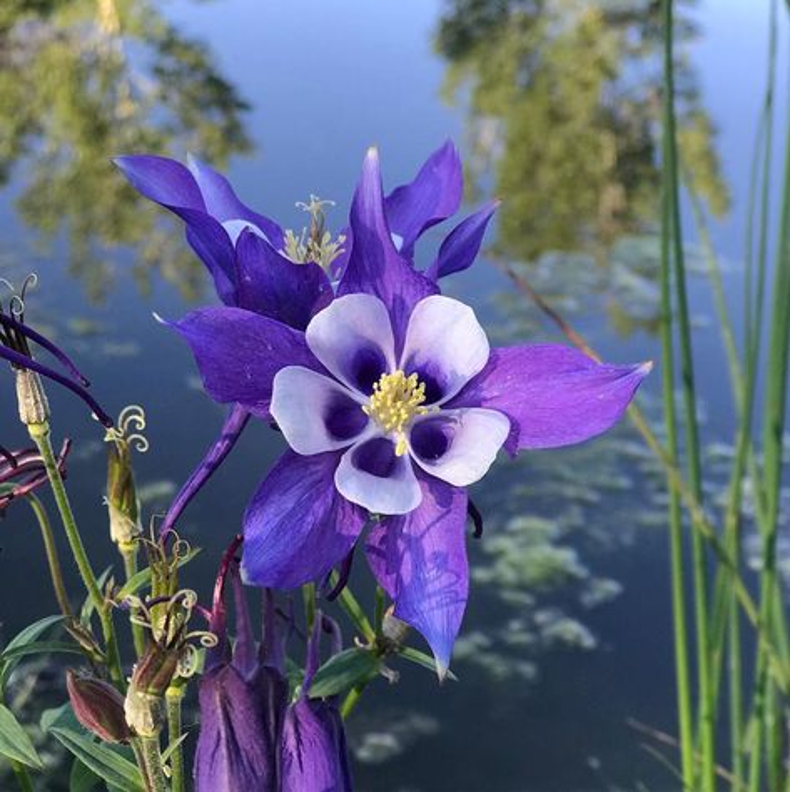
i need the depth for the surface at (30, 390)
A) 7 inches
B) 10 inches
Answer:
B) 10 inches
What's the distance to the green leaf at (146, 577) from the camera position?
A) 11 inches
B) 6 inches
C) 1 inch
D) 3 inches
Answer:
A) 11 inches
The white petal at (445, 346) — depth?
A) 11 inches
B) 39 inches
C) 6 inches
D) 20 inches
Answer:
A) 11 inches
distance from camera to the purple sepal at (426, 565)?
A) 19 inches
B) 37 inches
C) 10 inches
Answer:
C) 10 inches
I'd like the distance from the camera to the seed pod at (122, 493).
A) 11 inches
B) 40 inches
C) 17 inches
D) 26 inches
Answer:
A) 11 inches
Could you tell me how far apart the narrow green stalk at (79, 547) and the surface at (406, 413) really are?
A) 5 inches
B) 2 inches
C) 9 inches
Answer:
B) 2 inches
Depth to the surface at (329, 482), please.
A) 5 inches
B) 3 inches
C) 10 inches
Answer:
C) 10 inches
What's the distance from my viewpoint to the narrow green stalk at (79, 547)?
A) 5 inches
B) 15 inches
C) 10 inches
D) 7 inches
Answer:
C) 10 inches
